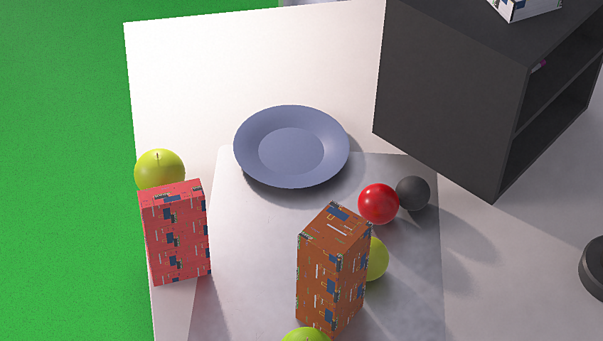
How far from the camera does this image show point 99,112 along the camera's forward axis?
113.76 inches

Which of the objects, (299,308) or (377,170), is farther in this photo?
(377,170)

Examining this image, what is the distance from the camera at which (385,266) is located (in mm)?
1415

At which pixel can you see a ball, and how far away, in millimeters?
[413,192], 1499 millimeters

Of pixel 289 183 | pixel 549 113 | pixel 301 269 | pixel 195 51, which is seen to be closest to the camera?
pixel 301 269

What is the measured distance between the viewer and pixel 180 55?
5.873 ft

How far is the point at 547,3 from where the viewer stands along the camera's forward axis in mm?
1403

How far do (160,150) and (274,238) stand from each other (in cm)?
23.2

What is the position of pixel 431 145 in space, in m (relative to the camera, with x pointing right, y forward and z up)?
(0.216, 1.571, 0.041)

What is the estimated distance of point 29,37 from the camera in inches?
122.96

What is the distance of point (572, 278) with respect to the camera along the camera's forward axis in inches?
57.30

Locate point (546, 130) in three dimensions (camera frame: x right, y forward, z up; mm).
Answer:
(429, 1654, 70)

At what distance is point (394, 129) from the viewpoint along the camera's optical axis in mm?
1613

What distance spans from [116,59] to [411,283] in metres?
1.866

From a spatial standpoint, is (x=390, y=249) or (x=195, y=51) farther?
(x=195, y=51)

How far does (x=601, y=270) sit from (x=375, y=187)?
363mm

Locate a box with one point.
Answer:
[175,231]

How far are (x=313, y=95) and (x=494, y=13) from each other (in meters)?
0.419

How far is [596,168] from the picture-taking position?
5.296 feet
